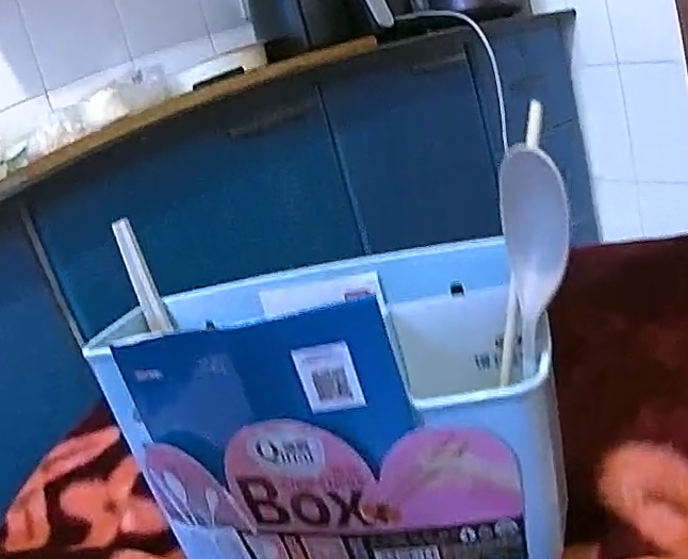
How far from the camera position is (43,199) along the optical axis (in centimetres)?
70.2

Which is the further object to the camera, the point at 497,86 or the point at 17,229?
the point at 497,86

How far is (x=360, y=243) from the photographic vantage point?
1.043 m

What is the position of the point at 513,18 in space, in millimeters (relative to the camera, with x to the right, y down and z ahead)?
(328, -560, 1262)

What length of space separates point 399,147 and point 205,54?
576 mm

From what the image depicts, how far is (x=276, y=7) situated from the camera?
4.003ft

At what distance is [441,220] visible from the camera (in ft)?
3.843

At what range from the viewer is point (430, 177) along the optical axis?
3.754 feet

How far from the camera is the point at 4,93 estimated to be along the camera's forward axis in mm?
1098

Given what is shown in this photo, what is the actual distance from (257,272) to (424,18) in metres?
0.673

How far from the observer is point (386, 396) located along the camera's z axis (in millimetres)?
216

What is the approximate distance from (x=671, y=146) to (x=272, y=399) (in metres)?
1.418

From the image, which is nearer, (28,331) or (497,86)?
(28,331)

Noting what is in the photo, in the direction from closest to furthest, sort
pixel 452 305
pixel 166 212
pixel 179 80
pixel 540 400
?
pixel 540 400, pixel 452 305, pixel 166 212, pixel 179 80

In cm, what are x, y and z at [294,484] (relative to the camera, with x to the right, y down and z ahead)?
(-2.0, 7.6, 23.7)

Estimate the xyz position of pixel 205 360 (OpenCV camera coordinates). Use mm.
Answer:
(-51, 28, 233)

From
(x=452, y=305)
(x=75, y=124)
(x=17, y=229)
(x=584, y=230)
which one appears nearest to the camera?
(x=452, y=305)

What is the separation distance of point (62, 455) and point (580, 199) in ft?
4.460

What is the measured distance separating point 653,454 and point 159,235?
675mm

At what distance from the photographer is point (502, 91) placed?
49.60 inches

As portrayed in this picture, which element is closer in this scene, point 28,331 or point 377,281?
point 377,281

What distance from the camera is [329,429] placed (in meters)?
0.225

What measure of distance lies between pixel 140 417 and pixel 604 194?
4.896 feet
